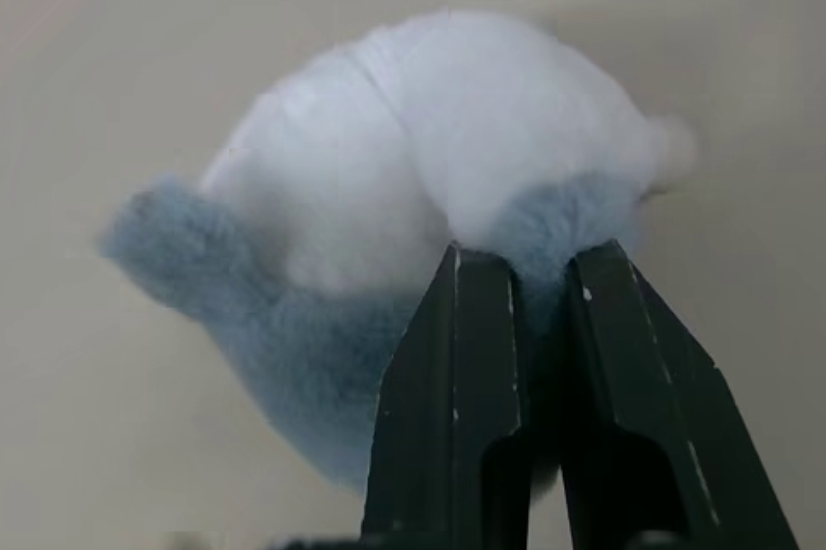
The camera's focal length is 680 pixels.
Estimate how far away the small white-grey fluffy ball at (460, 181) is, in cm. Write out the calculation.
Real span ≈ 7.0 cm
Endpoints: (248, 390), (587, 58)
Span in the image = √((587 − 248)² + (390 − 58)²) = 474 px
Distance = focal length × real span ÷ span in the image = 680 × 7.0 ÷ 474 = 10.0 cm
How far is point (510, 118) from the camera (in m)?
0.09
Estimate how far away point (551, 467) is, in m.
0.08
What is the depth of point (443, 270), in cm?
8.0
